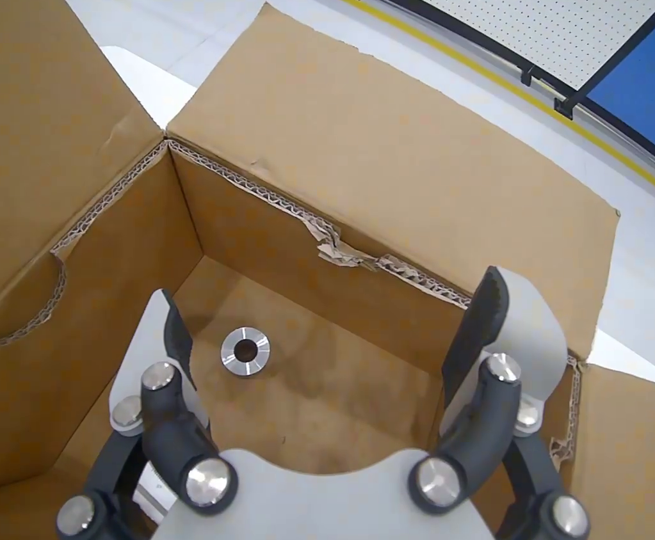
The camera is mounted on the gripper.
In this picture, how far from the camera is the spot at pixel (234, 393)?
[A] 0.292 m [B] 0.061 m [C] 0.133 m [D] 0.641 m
[A] 0.292 m
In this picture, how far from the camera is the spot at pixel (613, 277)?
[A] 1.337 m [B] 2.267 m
[A] 1.337 m
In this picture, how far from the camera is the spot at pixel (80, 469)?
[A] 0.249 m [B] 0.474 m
[A] 0.249 m
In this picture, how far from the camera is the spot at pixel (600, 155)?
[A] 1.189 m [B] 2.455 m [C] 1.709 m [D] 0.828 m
[C] 1.709 m
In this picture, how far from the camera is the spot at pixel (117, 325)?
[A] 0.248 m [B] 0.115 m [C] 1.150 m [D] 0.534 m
[A] 0.248 m
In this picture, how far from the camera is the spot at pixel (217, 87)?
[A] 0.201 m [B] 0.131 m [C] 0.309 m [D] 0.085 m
[A] 0.201 m
